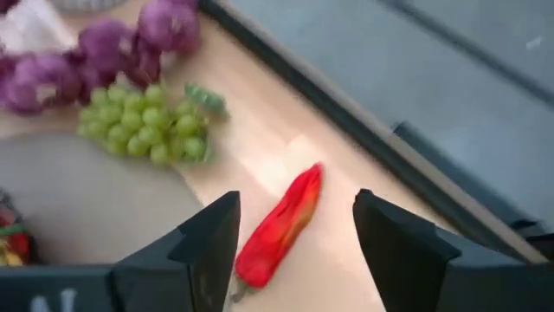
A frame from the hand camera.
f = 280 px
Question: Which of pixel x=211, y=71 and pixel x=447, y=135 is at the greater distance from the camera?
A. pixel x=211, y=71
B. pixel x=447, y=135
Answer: B.

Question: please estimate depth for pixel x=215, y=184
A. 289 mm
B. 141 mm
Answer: A.

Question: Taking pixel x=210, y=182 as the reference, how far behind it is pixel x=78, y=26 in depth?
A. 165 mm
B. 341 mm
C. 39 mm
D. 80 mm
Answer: D.

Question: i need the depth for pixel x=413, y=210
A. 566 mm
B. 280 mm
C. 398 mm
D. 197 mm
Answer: B.

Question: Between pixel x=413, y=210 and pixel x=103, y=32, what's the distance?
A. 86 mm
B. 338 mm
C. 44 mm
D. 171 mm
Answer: B.

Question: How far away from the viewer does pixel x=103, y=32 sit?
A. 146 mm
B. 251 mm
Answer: B.

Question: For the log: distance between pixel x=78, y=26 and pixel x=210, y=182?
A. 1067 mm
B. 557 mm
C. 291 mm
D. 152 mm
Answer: C.

